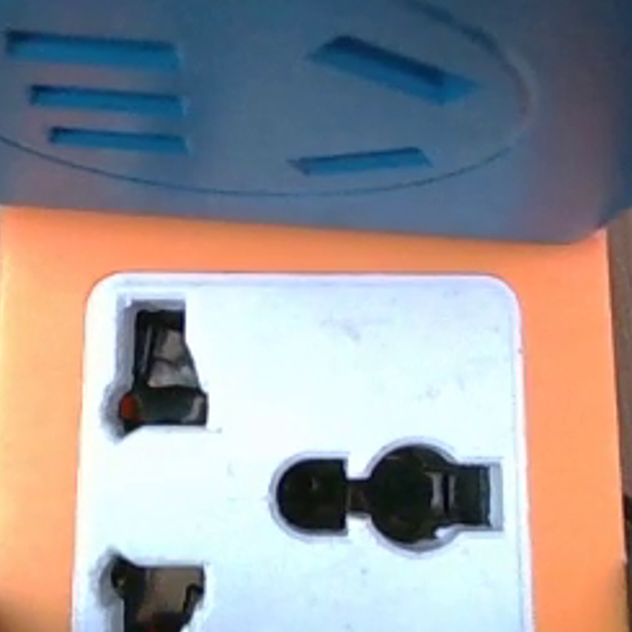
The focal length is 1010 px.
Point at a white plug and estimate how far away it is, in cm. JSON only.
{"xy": [377, 622], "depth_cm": 7.5}
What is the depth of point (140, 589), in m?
0.078
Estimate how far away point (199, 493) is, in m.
0.077
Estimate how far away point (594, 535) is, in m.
0.078
